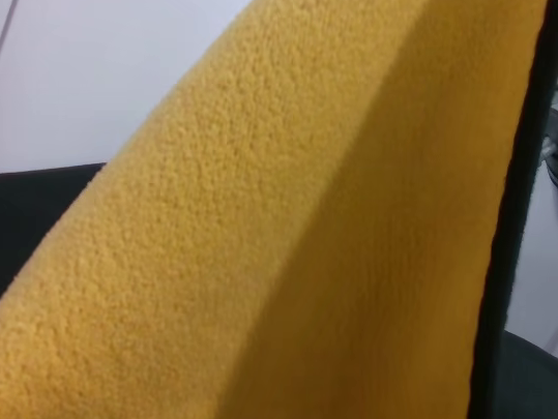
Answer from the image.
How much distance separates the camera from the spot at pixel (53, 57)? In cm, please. 52.3 centimetres
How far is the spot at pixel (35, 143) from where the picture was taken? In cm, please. 55.7 centimetres
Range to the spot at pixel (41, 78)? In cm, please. 52.3 centimetres
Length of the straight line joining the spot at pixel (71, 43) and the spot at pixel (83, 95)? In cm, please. 6.0 centimetres
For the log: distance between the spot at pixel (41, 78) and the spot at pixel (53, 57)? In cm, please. 1.9 centimetres
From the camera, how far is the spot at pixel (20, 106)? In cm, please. 51.7 centimetres
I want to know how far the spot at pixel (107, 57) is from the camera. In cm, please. 58.9 centimetres
